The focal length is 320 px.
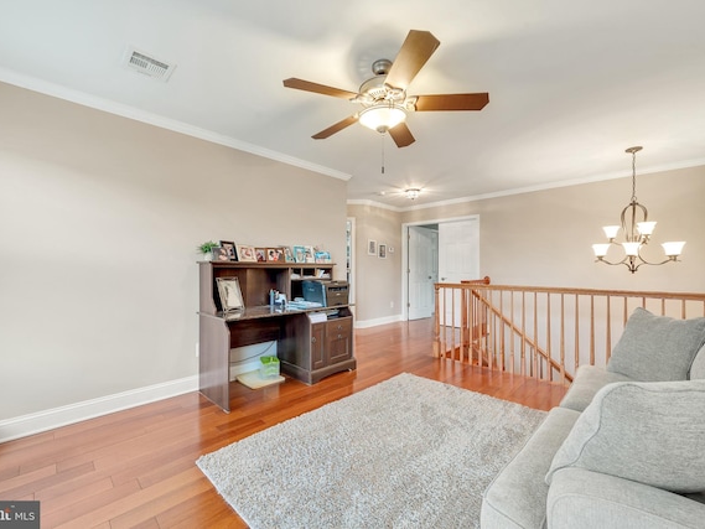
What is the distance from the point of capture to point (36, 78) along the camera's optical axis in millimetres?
2217

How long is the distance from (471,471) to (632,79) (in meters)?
2.83

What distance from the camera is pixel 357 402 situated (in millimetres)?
2674

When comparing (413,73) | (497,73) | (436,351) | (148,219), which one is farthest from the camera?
(436,351)

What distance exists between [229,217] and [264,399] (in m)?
1.80

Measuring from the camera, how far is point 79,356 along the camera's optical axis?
242cm

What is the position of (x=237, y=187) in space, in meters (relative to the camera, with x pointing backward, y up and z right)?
(-3.32, 0.80, -1.21)

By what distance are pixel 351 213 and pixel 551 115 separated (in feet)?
12.1

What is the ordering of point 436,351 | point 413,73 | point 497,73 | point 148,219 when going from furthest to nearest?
point 436,351
point 148,219
point 497,73
point 413,73

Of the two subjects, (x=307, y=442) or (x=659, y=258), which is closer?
(x=307, y=442)

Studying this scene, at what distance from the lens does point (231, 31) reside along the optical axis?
1.80m

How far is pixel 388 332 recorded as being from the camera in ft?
18.0

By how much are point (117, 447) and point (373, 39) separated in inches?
118

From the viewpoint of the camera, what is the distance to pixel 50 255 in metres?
2.31

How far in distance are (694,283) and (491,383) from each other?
3.11m

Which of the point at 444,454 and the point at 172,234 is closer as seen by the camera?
the point at 444,454

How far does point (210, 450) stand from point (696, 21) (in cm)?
374

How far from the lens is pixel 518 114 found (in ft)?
9.04

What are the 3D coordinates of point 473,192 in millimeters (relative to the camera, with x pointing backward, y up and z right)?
(-5559, 1252, 2110)

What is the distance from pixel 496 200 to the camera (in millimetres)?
5570

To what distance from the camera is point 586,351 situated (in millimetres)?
4669

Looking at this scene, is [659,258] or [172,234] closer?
[172,234]

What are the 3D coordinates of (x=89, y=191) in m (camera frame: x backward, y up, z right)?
(-2.46, 0.57, -2.05)
